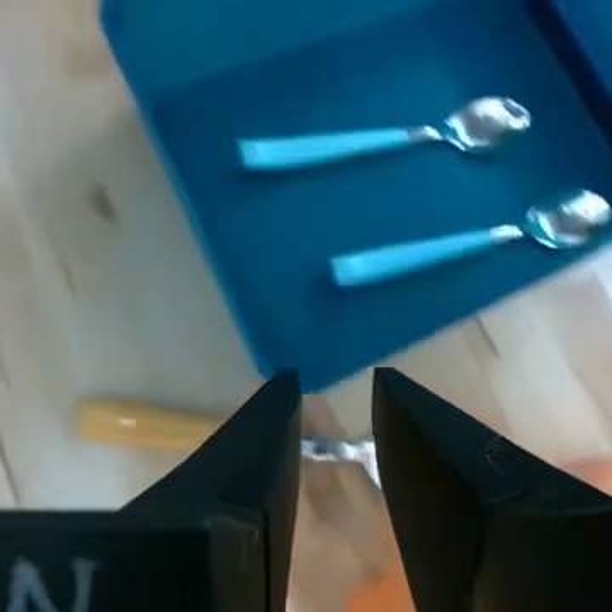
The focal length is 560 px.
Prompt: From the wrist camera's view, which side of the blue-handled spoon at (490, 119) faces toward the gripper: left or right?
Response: left

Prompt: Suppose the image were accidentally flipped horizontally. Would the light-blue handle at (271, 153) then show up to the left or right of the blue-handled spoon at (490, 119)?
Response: right

